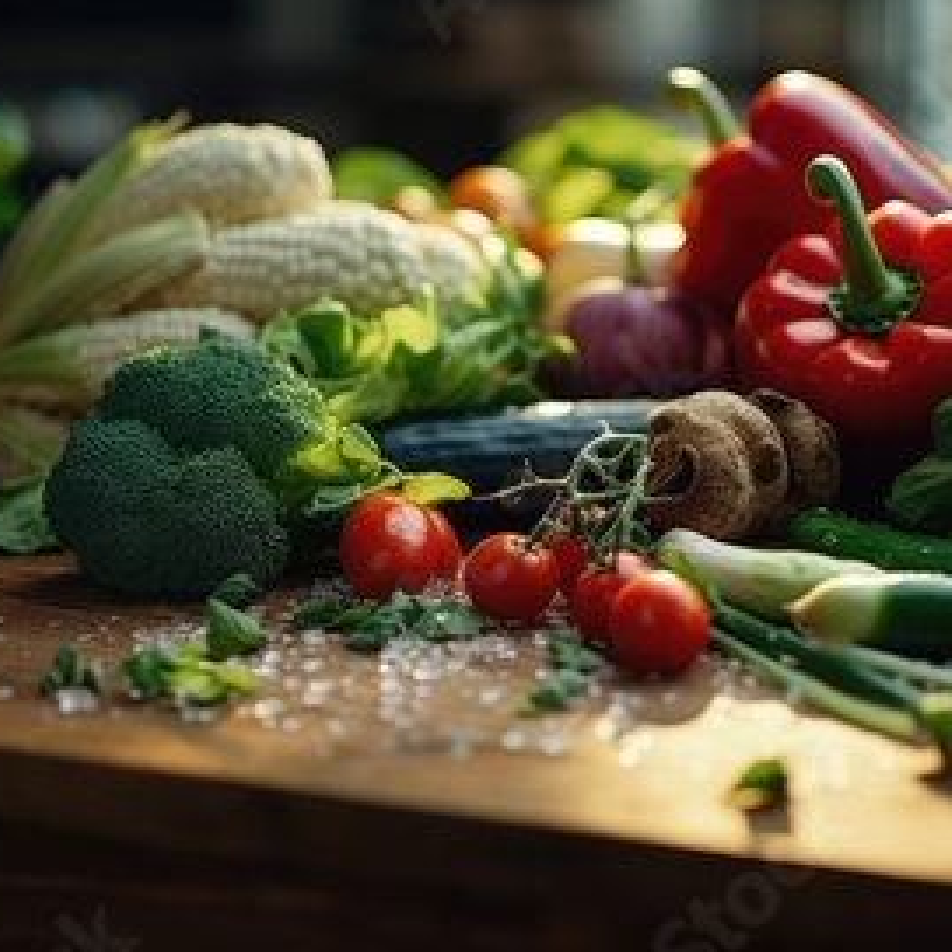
distance from the broccoli floret near (201, 470) to the spot at pixel (411, 285), in centimeters? Just the number.
Answer: 16.5
what depth is the red bell pepper near (775, 183) at
Measure in centimeters. Just the number.
Answer: 106.7
does the broccoli floret near (201, 470) sit further than 43 cm away from the lens
Answer yes or no.
Answer: Yes
Distance from camera: which is greater, the spot at pixel (54, 232) or the spot at pixel (736, 446)?
Answer: spot at pixel (54, 232)
Tell me the distance between the corn cob near (85, 355) and the red bell pepper near (775, 183). Measure in centimeters. Just the number.
Answer: 26.4
What distance separates the corn cob near (85, 355) from the camera, in centimeters? Just the number.
Answer: 103.5
How far is the spot at pixel (243, 302) from me, looking through this camera, in centimeters? Just the number.
Answer: 104.7
What's the camera depth reading for the spot at pixel (411, 285), in centimeters? Just the number.
Answer: 104.4
